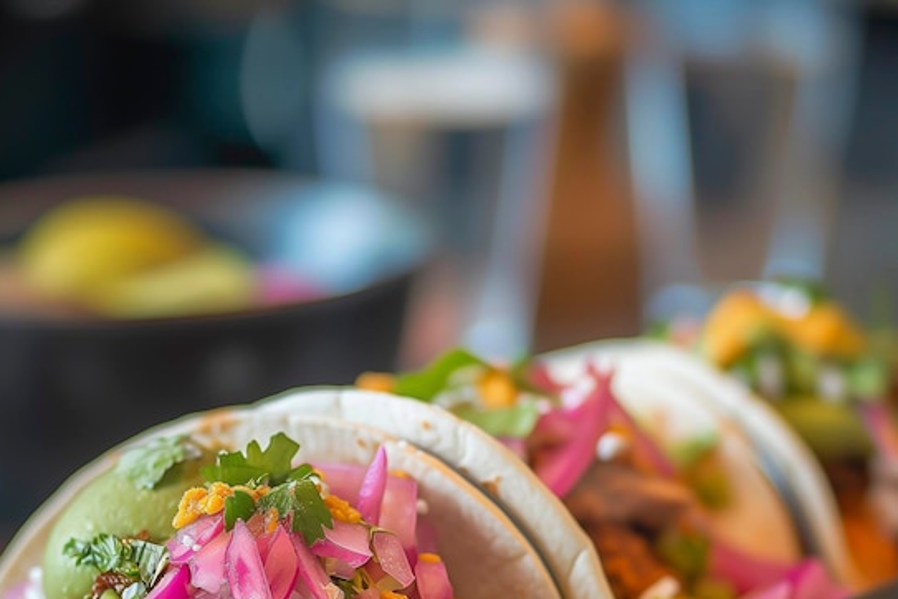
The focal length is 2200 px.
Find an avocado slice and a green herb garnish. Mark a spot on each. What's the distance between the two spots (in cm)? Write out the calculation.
Avocado slice: at (114, 520), depth: about 45.8 cm
Green herb garnish: at (280, 483), depth: about 44.3 cm
Difference in the image plane: about 3.6 cm
Depth difference = 45.8 - 44.3 = 1.5 cm
Distance = sqrt(difference in the image plane^2 + depth difference^2) = sqrt(3.6^2 + 1.5^2) = 3.9 cm
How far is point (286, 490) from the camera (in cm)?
43.2
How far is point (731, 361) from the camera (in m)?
0.606
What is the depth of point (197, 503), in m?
0.433
